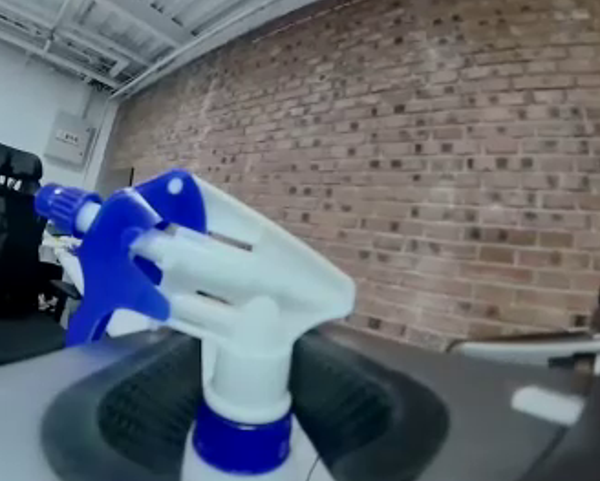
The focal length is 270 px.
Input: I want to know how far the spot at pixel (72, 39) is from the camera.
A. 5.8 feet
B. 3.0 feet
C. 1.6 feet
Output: A
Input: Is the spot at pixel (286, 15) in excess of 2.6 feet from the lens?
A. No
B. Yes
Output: B
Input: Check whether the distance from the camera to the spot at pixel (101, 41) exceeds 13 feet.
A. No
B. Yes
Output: A
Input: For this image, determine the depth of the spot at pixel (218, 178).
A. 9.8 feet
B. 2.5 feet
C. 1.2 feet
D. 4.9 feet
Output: D
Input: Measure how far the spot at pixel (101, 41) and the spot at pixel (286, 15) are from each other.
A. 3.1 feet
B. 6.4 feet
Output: B
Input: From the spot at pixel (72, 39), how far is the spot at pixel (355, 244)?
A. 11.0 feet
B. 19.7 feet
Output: A
